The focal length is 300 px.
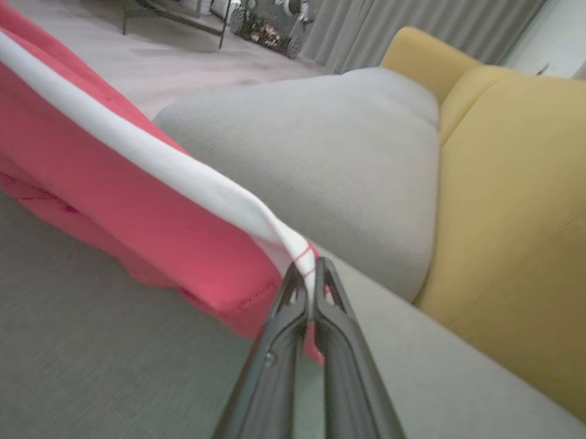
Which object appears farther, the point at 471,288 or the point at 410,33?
the point at 410,33

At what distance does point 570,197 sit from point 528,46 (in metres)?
2.681

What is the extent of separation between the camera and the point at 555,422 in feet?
0.874

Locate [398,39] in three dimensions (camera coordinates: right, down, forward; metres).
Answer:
(0.829, -1.404, 2.409)

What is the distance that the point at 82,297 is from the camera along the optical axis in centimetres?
18.7

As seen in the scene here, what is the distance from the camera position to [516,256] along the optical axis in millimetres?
360

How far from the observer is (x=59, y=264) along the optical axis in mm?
199

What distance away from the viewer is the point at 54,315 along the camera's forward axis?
17.3cm

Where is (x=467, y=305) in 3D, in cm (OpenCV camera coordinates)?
(25.0, 12.3, 41.0)

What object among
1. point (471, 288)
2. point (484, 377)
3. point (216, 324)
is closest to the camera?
point (216, 324)

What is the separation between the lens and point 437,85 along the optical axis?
2286 millimetres

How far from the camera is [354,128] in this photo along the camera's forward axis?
0.718 meters

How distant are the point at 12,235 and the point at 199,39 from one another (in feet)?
8.151

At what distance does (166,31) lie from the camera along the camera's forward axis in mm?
2128

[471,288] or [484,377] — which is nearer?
[484,377]

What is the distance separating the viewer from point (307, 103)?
0.739 m

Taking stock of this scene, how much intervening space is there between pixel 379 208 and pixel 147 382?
0.428m

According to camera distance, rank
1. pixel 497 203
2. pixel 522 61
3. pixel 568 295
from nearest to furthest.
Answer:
pixel 568 295, pixel 497 203, pixel 522 61

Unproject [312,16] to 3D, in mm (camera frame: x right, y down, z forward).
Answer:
(193, -1938, 3005)

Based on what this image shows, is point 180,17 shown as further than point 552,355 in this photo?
Yes

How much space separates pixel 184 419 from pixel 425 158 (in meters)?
0.846

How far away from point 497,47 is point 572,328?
3.306 meters

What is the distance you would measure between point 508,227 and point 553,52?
6.225ft
